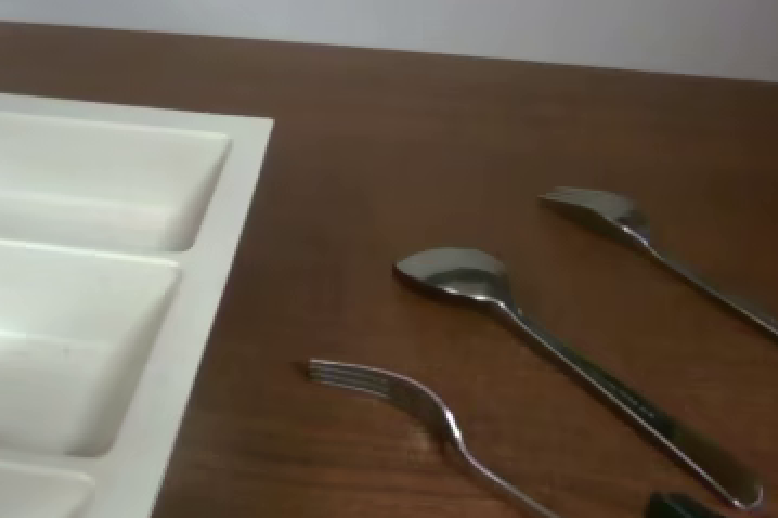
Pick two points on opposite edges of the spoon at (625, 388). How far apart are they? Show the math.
Physical size ≈ 17.7 cm
Endpoints: (423, 251), (758, 479)
Size in the image = √((758 - 423)² + (479 - 251)²) = 405 px
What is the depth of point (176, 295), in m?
0.276
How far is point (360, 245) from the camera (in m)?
0.385
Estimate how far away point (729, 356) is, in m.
0.330
